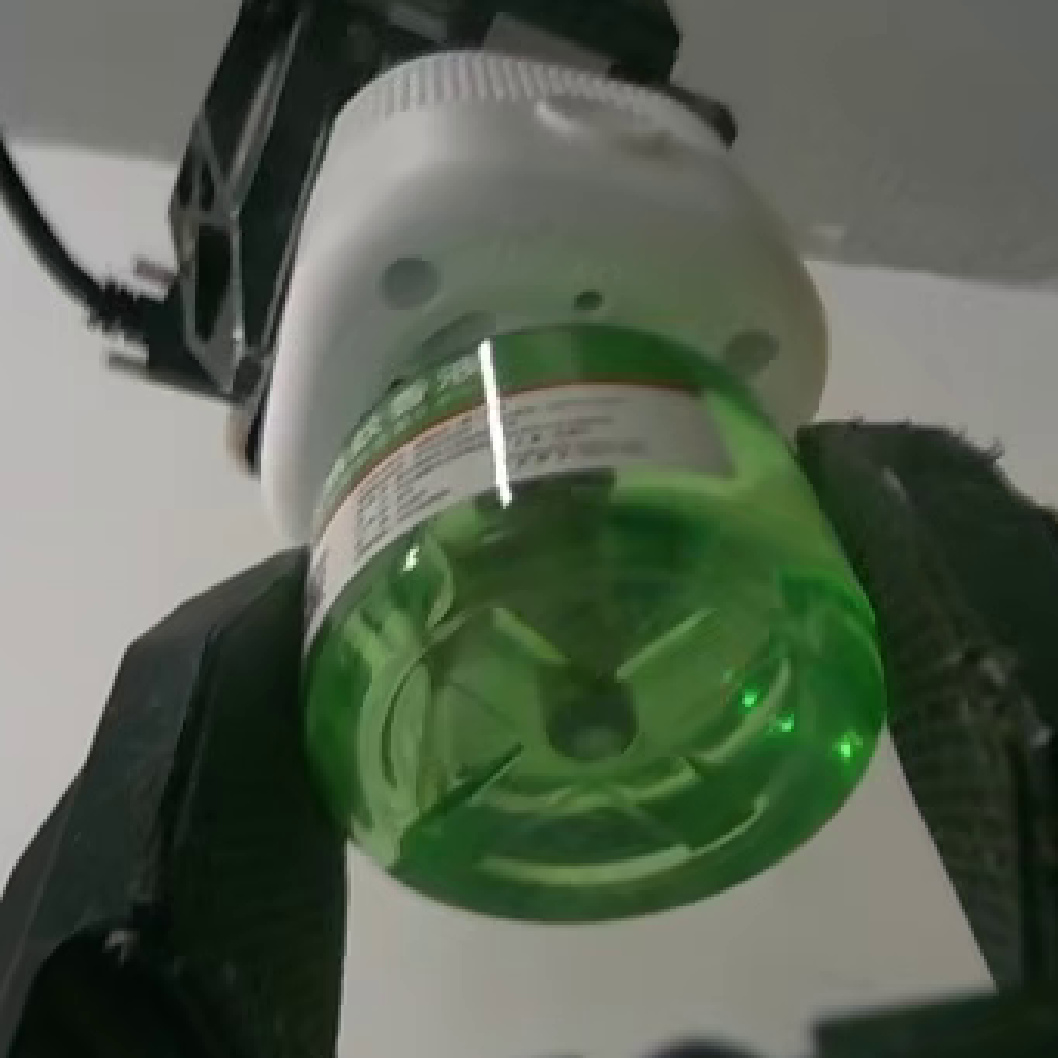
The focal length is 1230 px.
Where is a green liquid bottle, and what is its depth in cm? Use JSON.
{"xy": [600, 690], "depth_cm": 8.6}
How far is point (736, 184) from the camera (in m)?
0.114
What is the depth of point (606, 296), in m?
0.109
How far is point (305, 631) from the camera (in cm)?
9.2
